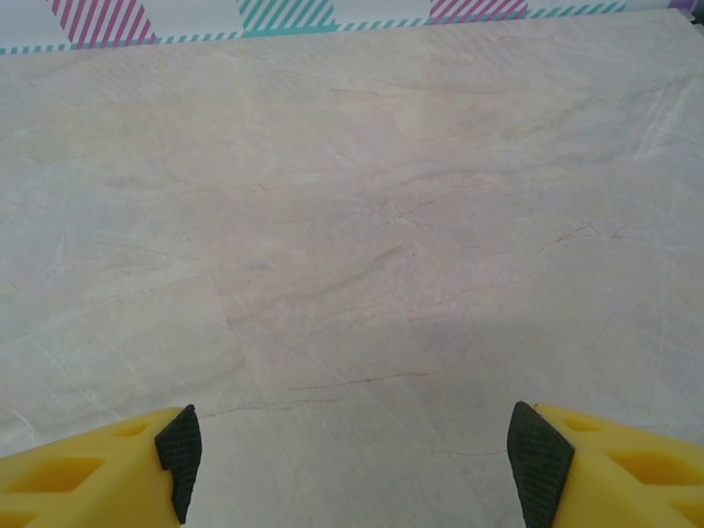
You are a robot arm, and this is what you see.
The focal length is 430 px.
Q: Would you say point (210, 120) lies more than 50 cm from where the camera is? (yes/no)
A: no
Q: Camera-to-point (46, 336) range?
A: approximately 21 cm
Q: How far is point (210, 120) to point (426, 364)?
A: approximately 23 cm
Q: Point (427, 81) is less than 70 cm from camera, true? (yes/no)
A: yes
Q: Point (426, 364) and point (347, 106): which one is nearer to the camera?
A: point (426, 364)
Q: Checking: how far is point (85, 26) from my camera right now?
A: approximately 41 cm
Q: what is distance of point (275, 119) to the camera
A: approximately 31 cm
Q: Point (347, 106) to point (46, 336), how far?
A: approximately 23 cm
